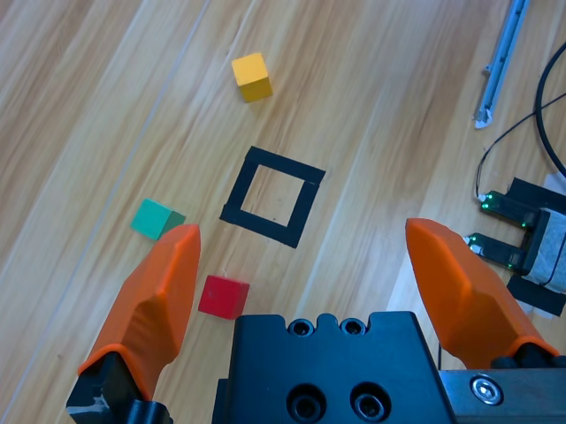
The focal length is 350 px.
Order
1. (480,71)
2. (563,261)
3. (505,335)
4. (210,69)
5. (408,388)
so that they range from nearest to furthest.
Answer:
(408,388) < (505,335) < (563,261) < (480,71) < (210,69)

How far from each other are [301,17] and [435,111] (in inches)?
8.91

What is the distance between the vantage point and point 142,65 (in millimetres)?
500

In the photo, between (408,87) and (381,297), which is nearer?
(381,297)

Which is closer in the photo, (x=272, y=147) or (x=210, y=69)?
(x=272, y=147)

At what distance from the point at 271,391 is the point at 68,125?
1.816ft

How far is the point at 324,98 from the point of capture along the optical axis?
0.448 m

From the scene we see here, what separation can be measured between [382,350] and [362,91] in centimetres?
42.3

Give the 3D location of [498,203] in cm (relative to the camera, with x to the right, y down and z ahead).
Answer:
(23.7, -1.2, 37.8)

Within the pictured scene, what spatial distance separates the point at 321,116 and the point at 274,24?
0.520 ft

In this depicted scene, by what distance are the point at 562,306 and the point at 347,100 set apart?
0.330 m

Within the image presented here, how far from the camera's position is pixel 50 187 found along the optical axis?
1.574 feet

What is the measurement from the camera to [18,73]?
0.531 meters

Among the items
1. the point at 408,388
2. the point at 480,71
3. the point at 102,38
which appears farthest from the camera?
the point at 102,38

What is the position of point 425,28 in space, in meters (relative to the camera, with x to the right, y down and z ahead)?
(0.187, -0.243, 0.449)

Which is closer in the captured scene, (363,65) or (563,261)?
(563,261)

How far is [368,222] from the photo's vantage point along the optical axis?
407mm

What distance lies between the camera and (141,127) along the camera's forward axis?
0.479 meters

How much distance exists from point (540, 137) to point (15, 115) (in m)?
0.710

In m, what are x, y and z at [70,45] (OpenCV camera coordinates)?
(-0.325, -0.261, 0.528)

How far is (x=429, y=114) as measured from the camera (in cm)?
42.4

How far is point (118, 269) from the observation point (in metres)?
0.440

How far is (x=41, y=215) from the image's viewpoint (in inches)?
18.61
